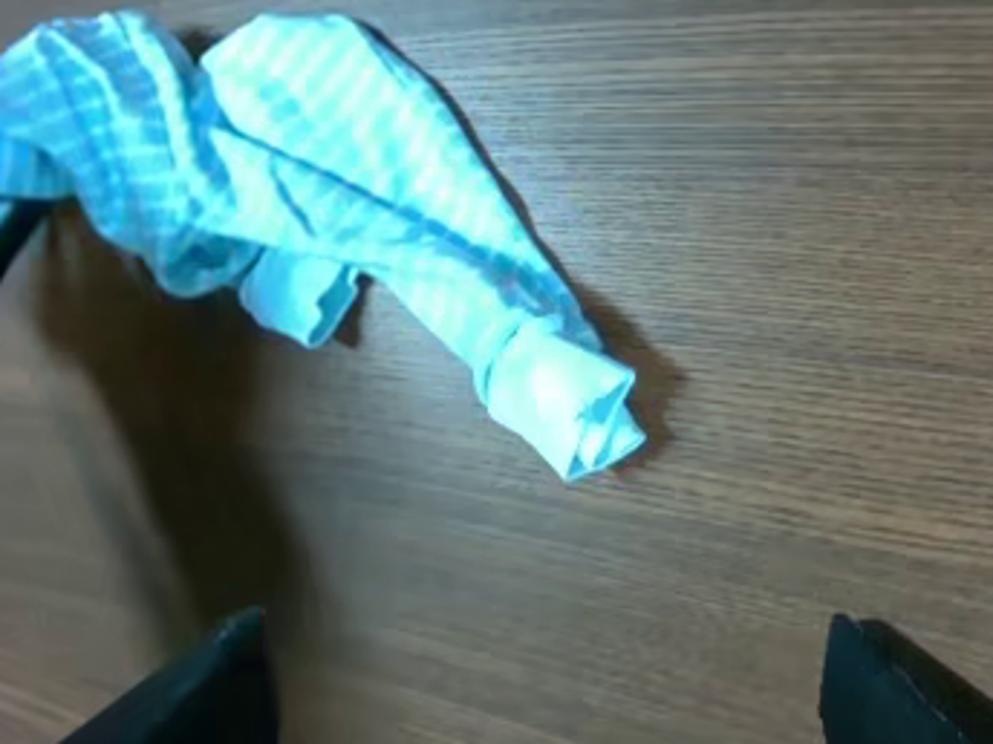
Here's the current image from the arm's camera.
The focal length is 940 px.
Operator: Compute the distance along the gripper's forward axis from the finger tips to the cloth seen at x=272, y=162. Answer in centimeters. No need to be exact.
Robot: 25
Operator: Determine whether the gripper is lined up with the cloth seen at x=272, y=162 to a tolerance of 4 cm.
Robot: no
